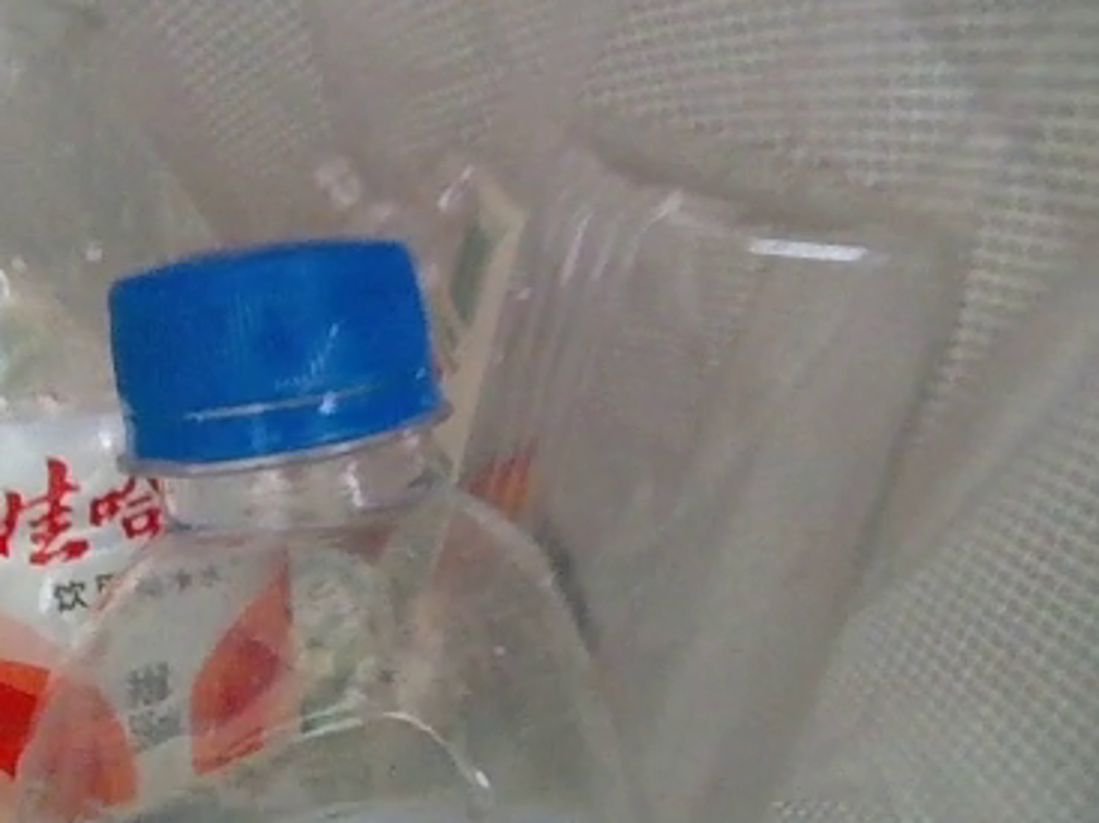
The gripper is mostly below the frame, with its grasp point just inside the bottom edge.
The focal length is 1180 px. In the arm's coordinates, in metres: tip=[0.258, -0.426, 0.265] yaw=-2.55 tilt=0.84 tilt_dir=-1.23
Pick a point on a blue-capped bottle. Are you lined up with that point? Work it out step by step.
Blue-capped bottle: at (303, 662)
Where the gripper would land if lowered straight down: (521, 796)
Error right in the image ≈ -0.021 m
Error up in the image ≈ 0.012 m
Image right, in the arm's axes = (cos(yaw), sin(yaw)) = (cos(-2.55), sin(-2.55)) = (-0.830, -0.558)
Image up, in the arm's axes = (-sin(yaw), cos(yaw)) = (0.558, -0.830)
Move = error right · image right + error up · image up = -0.021 · (-0.830, -0.558) + 0.012 · (0.558, -0.830) = (0.024, 0.002) m
Target = tip + move = (0.258, -0.426) + (0.024, 0.002) = (0.282, -0.424) m
Distance to move = √(0.024² + 0.002²) = 0.024 m
Lined up (within 0.02 m)? 0.024 ≥ 0.02, so no
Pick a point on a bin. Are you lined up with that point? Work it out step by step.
Bin: at (941, 1)
Where the gripper would land if lowered straight down: (521, 796)
Error right in the image ≈ 0.051 m
Error up in the image ≈ 0.092 m
Image right, in the arm's axes = (cos(yaw), sin(yaw)) = (cos(-2.55), sin(-2.55)) = (-0.830, -0.558)
Image up, in the arm's axes = (-sin(yaw), cos(yaw)) = (0.558, -0.830)
Move = error right · image right + error up · image up = 0.051 · (-0.830, -0.558) + 0.092 · (0.558, -0.830) = (0.009, -0.105) m
Target = tip + move = (0.258, -0.426) + (0.009, -0.105) = (0.267, -0.531) m
Distance to move = √(0.009² + (-0.105)²) = 0.105 m
Lined up (within 0.02 m)? 0.105 ≥ 0.02, so no
